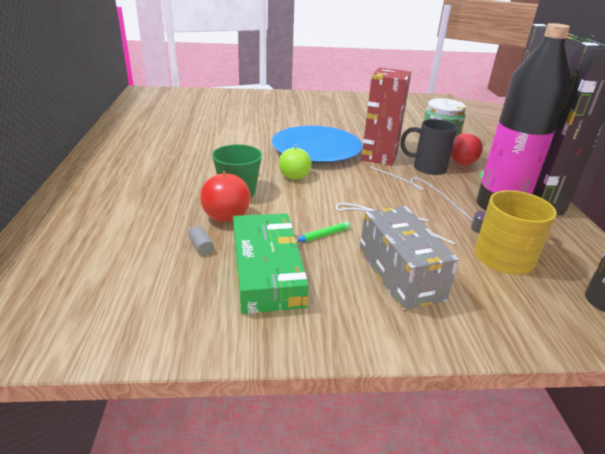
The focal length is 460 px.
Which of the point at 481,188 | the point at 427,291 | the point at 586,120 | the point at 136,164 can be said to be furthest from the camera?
the point at 136,164

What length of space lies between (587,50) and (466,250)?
1.150ft

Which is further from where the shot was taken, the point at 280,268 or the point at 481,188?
the point at 481,188

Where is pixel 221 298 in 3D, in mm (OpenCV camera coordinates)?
(-108, 95, 609)

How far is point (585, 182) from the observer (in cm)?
113.1

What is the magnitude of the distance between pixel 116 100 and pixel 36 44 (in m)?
0.431

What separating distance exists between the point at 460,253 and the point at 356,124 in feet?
1.843

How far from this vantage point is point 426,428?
1.172m

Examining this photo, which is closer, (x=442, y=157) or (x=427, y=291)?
(x=427, y=291)

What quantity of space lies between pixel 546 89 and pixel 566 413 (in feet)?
2.996

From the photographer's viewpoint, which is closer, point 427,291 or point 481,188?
point 427,291

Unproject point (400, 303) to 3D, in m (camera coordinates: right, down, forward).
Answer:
(0.129, 0.100, 0.607)

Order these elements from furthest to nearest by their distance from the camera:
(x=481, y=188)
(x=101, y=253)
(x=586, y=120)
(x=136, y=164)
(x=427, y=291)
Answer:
(x=136, y=164)
(x=481, y=188)
(x=586, y=120)
(x=101, y=253)
(x=427, y=291)

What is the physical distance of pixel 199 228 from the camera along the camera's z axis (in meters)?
0.704

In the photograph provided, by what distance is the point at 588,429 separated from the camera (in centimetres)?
111.8

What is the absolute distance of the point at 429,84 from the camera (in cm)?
201.8

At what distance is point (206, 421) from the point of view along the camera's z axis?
1.161 meters

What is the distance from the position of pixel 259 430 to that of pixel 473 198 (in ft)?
2.487

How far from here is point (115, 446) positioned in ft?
3.593

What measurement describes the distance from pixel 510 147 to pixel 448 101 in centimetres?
33.2

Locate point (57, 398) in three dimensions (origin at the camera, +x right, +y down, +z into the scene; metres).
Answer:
(-0.265, 0.186, 0.499)

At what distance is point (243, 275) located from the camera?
1.929 ft

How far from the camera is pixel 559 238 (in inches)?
30.30
